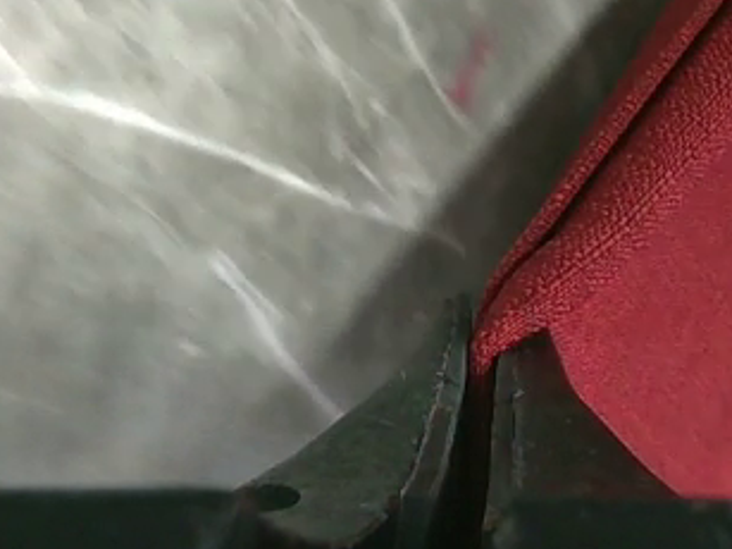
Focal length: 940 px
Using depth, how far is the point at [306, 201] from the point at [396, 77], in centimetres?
I'd say 2.7cm.

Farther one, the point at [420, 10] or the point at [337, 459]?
Probably the point at [420, 10].

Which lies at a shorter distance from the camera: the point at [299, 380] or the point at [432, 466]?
the point at [432, 466]

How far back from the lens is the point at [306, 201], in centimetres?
I'd say 16.3cm.

